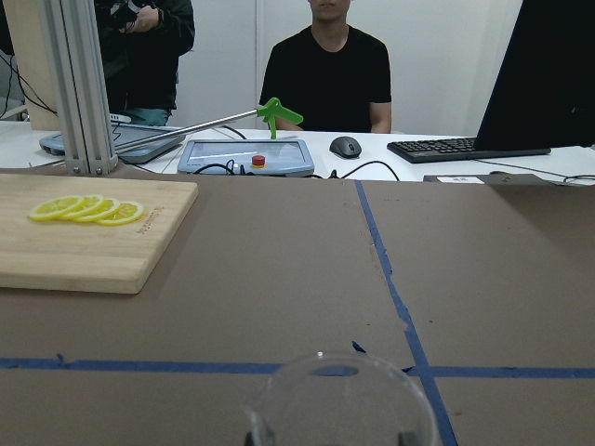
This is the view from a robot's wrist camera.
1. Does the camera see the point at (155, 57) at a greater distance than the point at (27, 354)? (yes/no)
Yes
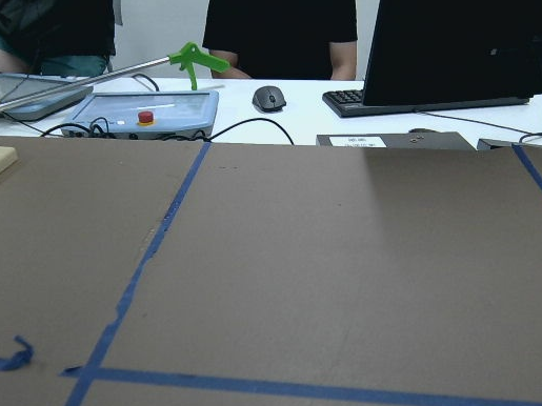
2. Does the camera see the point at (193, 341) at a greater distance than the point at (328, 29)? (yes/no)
No
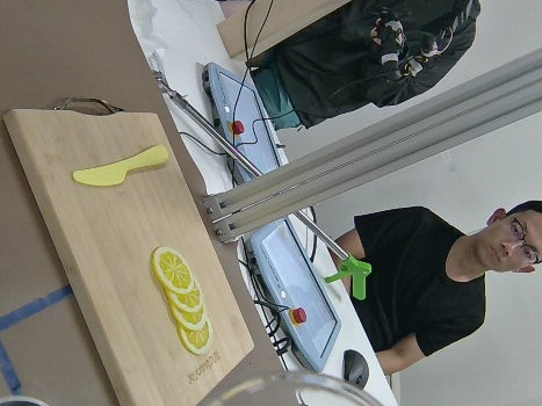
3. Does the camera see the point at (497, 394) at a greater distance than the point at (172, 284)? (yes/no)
Yes
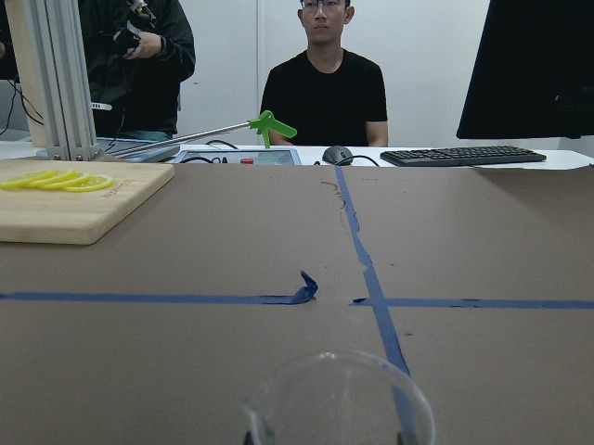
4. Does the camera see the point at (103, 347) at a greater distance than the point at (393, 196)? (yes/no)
No
